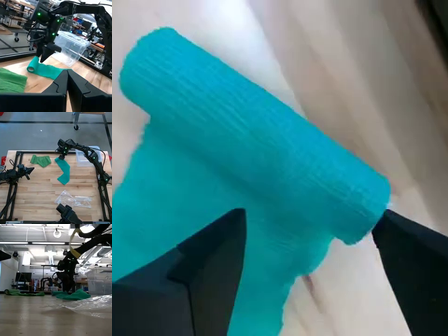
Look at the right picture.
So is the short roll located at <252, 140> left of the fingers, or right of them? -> Left
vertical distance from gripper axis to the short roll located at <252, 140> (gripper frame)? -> 3.1 cm up
